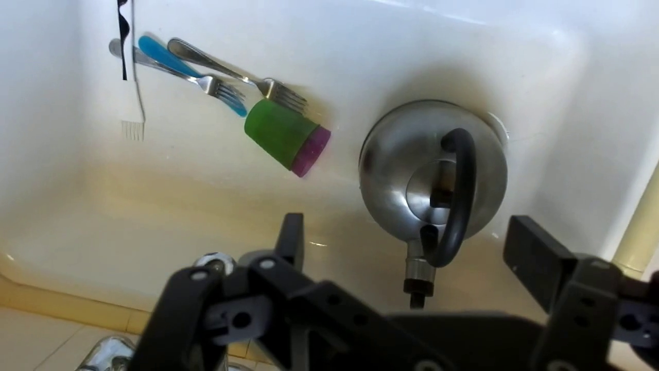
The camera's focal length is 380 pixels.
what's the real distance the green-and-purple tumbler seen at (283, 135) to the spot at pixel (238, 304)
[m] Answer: The distance is about 0.395 meters.
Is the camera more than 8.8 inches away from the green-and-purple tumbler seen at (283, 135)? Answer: yes
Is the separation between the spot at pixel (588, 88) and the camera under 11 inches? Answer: no
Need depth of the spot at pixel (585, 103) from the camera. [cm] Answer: Around 46.9 centimeters.
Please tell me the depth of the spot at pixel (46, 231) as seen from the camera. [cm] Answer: 53.3 centimeters or so.
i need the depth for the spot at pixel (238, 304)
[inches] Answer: I'd estimate 4.4 inches.
